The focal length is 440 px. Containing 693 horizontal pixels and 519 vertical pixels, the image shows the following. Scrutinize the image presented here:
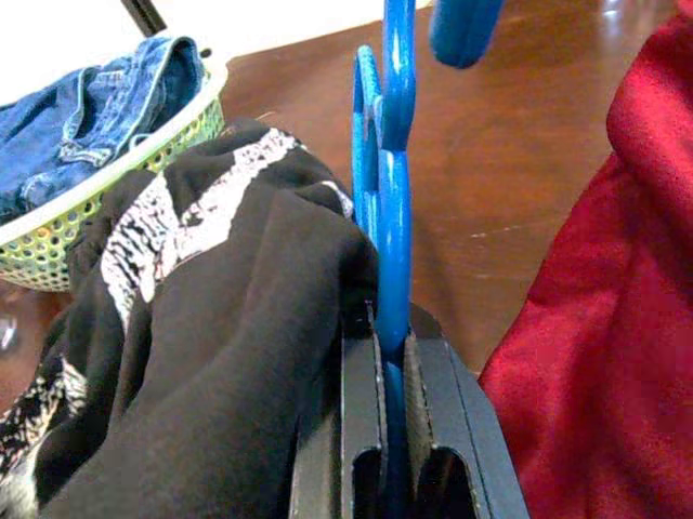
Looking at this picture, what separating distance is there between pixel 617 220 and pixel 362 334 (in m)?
0.124

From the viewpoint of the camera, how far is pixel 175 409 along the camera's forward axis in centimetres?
6.6

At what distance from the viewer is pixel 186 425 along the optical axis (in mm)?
63

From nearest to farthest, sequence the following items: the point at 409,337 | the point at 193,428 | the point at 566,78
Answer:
the point at 193,428 → the point at 409,337 → the point at 566,78

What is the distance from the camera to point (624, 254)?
0.484 ft

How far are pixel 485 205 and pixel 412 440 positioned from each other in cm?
19.4

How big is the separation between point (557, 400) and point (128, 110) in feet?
1.055

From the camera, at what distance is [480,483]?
5.9 centimetres

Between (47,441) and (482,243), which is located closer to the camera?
(47,441)

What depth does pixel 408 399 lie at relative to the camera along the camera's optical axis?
0.243ft

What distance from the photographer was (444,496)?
0.212ft

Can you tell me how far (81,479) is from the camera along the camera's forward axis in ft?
0.207

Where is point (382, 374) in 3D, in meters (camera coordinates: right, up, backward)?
(0.007, -0.022, -0.081)

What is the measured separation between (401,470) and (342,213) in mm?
69

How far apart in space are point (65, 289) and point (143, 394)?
290 millimetres

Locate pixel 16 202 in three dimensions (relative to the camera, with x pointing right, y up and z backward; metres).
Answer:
(-0.221, 0.035, -0.291)

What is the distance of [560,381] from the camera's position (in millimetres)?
139

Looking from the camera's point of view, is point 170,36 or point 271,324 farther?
point 170,36

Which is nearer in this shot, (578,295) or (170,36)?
(578,295)

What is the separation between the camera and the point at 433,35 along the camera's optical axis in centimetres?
7.5

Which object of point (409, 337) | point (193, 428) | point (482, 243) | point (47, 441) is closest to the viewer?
point (193, 428)

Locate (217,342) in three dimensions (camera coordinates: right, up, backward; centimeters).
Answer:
(-2.4, -1.6, -8.1)

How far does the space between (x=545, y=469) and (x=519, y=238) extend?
121mm
